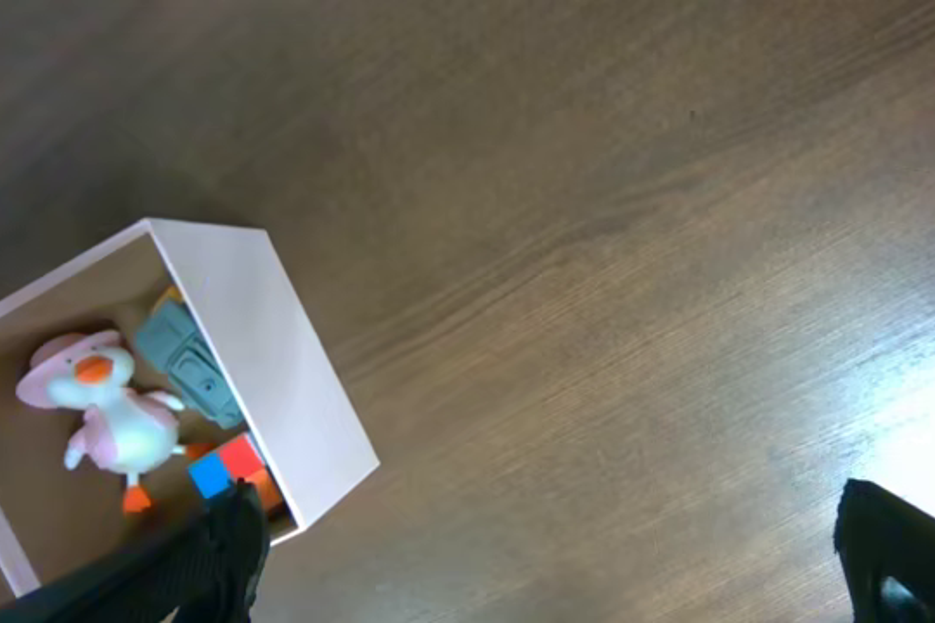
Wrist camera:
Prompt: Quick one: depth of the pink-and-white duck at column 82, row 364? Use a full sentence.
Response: Measured from the camera, the pink-and-white duck is 0.363 m away.

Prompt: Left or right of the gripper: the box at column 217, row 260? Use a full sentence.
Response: Compared with the jaws, the box is off to the left.

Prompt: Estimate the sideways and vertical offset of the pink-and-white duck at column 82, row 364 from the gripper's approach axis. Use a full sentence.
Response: Aligning the claw with the pink-and-white duck at column 82, row 364 in the gripper's frame takes 0.299 m to the left and 0.112 m down.

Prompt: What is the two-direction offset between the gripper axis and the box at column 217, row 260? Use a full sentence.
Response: The sideways and vertical offset from the gripper's axis to the box at column 217, row 260 is 0.191 m to the left and 0.039 m down.

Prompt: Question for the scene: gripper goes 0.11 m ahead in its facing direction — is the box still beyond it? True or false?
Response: true

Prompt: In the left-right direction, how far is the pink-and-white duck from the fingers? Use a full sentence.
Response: To be in line with the pink-and-white duck, the fingertips should slide 0.299 m to the left.

